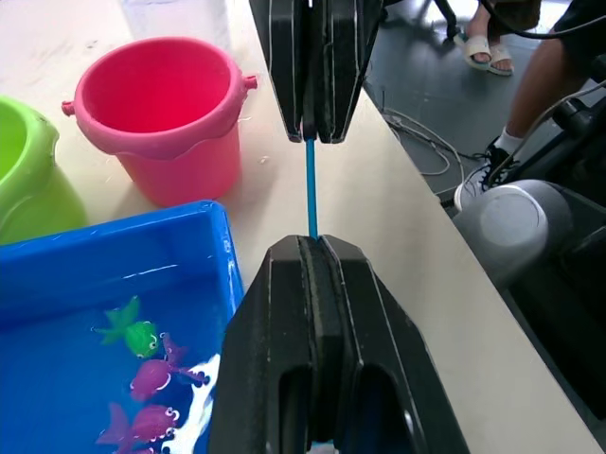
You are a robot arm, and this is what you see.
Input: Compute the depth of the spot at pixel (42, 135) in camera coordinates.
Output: 24.2 cm
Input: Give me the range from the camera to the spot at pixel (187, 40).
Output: 30.3 cm
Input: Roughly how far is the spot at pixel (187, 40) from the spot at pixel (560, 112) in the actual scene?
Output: 66.4 cm
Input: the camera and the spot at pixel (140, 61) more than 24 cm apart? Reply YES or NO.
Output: YES
